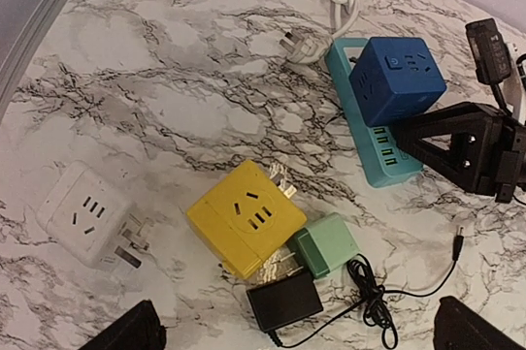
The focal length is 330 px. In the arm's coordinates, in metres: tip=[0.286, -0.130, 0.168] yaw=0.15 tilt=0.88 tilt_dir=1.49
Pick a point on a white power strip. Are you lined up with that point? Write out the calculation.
White power strip: pixel (86, 213)
Where the gripper would land if lowered vertically: (246, 302)
Error right in the image ≈ -0.113 m
Error up in the image ≈ 0.049 m
Image right, in the arm's axes = (cos(yaw), sin(yaw)) = (cos(0.15), sin(0.15)) = (0.989, 0.149)
Image up, in the arm's axes = (-sin(yaw), cos(yaw)) = (-0.149, 0.989)
Move = error right × image right + error up × image up = -0.113 × (0.989, 0.149) + 0.049 × (-0.149, 0.989) = (-0.119, 0.032) m
Goal = tip + move = (0.286, -0.130) + (-0.119, 0.032) = (0.167, -0.098) m
Distance to move = √((-0.119)² + 0.032²) = 0.123 m
Lined up (within 0.02 m)? 0.123 ≥ 0.02, so no
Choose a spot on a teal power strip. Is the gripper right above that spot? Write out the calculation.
Teal power strip: pixel (386, 164)
Where the gripper would land if lowered vertically: (246, 302)
Error right in the image ≈ 0.117 m
Error up in the image ≈ 0.115 m
Image right, in the arm's axes = (cos(yaw), sin(yaw)) = (cos(0.15), sin(0.15)) = (0.989, 0.149)
Image up, in the arm's axes = (-sin(yaw), cos(yaw)) = (-0.149, 0.989)
Move = error right × image right + error up × image up = 0.117 × (0.989, 0.149) + 0.115 × (-0.149, 0.989) = (0.099, 0.131) m
Goal = tip + move = (0.286, -0.130) + (0.099, 0.131) = (0.385, 0.001) m
Distance to move = √(0.099² + 0.131²) = 0.164 m
Lined up (within 0.02 m)? 0.164 ≥ 0.02, so no
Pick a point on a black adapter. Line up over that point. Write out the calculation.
Black adapter: pixel (286, 301)
Where the gripper would land if lowered vertically: (246, 302)
Error right in the image ≈ 0.028 m
Error up in the image ≈ 0.002 m
Image right, in the arm's axes = (cos(yaw), sin(yaw)) = (cos(0.15), sin(0.15)) = (0.989, 0.149)
Image up, in the arm's axes = (-sin(yaw), cos(yaw)) = (-0.149, 0.989)
Move = error right × image right + error up × image up = 0.028 × (0.989, 0.149) + 0.002 × (-0.149, 0.989) = (0.027, 0.006) m
Goal = tip + move = (0.286, -0.130) + (0.027, 0.006) = (0.313, -0.124) m
Distance to move = √(0.027² + 0.006²) = 0.028 m
Lined up before moving (within 0.02 m)? 0.028 ≥ 0.02, so no
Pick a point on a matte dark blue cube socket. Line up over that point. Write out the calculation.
Matte dark blue cube socket: pixel (397, 81)
Where the gripper would land if lowered vertically: (246, 302)
Error right in the image ≈ 0.106 m
Error up in the image ≈ 0.163 m
Image right, in the arm's axes = (cos(yaw), sin(yaw)) = (cos(0.15), sin(0.15)) = (0.989, 0.149)
Image up, in the arm's axes = (-sin(yaw), cos(yaw)) = (-0.149, 0.989)
Move = error right × image right + error up × image up = 0.106 × (0.989, 0.149) + 0.163 × (-0.149, 0.989) = (0.081, 0.177) m
Goal = tip + move = (0.286, -0.130) + (0.081, 0.177) = (0.367, 0.047) m
Distance to move = √(0.081² + 0.177²) = 0.195 m
Lined up before moving (within 0.02 m)? 0.195 ≥ 0.02, so no
